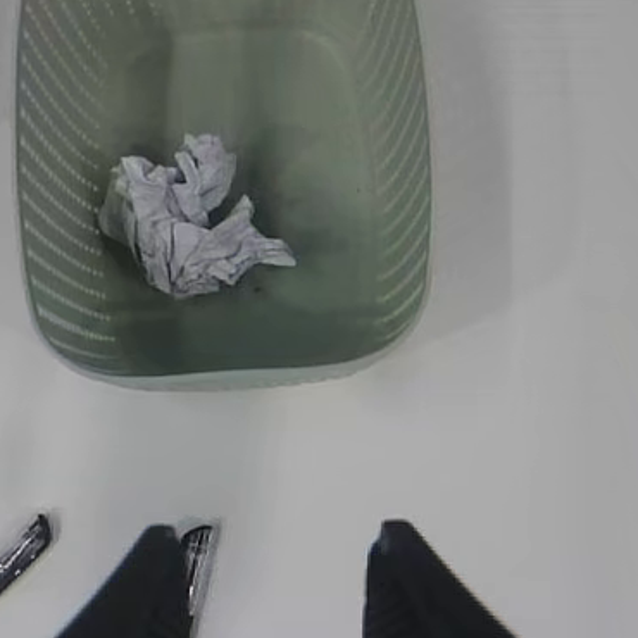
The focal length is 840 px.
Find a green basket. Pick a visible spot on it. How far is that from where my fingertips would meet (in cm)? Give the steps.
Where the fingertips would meet: at (270, 547), depth ≈ 12.1 cm
Green basket: at (302, 76), depth ≈ 41.3 cm
Forward = object depth - fingertip depth = 41.3 - 12.1 = 29.2 cm
Right of the fingertips ≈ 1.3 cm
Down from the fingertips ≈ -16.8 cm
Total distance = √(forward² + right² + down²) = √(29.2² + 1.3² + (-16.8)²) = 33.7 cm
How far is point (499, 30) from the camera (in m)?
0.42
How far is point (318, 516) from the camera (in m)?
0.38
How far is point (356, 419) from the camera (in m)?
0.39
